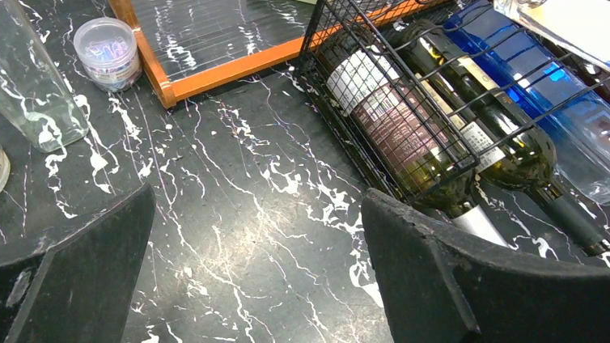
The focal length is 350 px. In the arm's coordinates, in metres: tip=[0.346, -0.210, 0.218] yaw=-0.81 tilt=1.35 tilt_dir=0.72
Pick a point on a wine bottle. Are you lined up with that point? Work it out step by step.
Wine bottle: pixel (515, 167)
Spot straight below the gripper: (224, 267)
Gap right in the image ≈ 0.283 m
Gap up in the image ≈ 0.092 m
Image right, in the arm's axes = (cos(yaw), sin(yaw)) = (cos(-0.81), sin(-0.81)) = (0.689, -0.724)
Image up, in the arm's axes = (-sin(yaw), cos(yaw)) = (0.724, 0.689)
Move = gap right × image right + gap up × image up = 0.283 × (0.689, -0.724) + 0.092 × (0.724, 0.689) = (0.262, -0.142) m
Goal = tip + move = (0.346, -0.210) + (0.262, -0.142) = (0.608, -0.352) m
Length of the move = √(0.262² + (-0.142)²) = 0.298 m
Lined up (within 0.02 m)? 0.298 ≥ 0.02, so no
